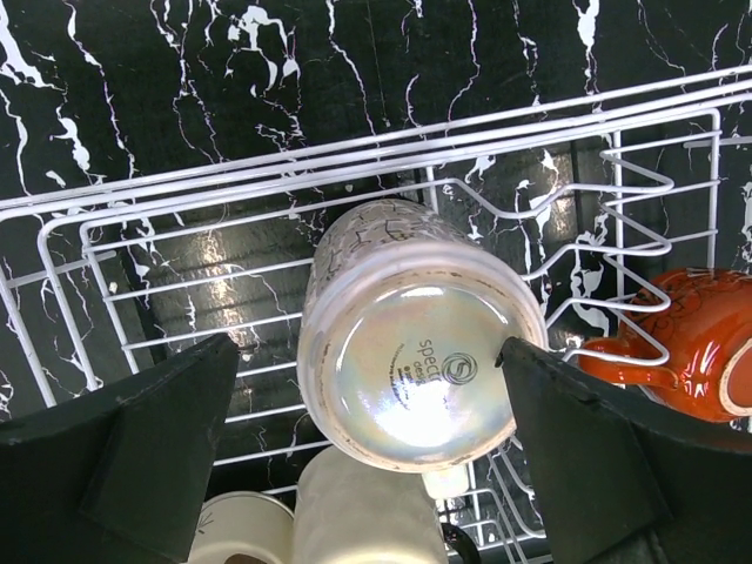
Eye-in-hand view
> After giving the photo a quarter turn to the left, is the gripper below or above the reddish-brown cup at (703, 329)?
below
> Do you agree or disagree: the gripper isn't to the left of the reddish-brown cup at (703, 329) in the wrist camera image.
disagree
